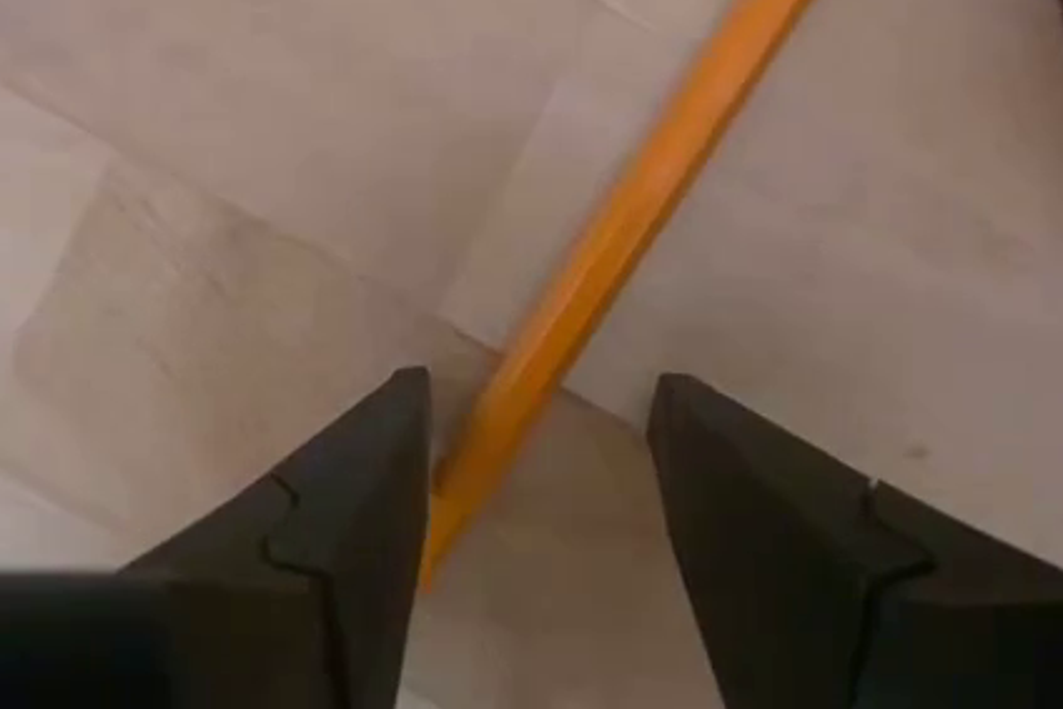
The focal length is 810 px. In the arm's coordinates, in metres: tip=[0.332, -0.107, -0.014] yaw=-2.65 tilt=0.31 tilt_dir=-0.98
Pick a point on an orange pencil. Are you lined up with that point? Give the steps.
Orange pencil: pixel (675, 159)
Where the gripper would land: (546, 418)
Error right in the picture ≈ 0.016 m
Error up in the picture ≈ 0.034 m
Picture right, in the arm's axes = (cos(yaw), sin(yaw)) = (cos(-2.65), sin(-2.65)) = (-0.882, -0.472)
Picture up, in the arm's axes = (-sin(yaw), cos(yaw)) = (0.472, -0.882)
Move = error right * picture right + error up * picture up = 0.016 * (-0.882, -0.472) + 0.034 * (0.472, -0.882) = (0.002, -0.038) m
New position = tip + move = (0.332, -0.107) + (0.002, -0.038) = (0.334, -0.145) m
Length of the move = sqrt(0.002^2 + (-0.038)^2) = 0.038 m
Lined up (within 0.02 m)? 0.038 >= 0.02, so no
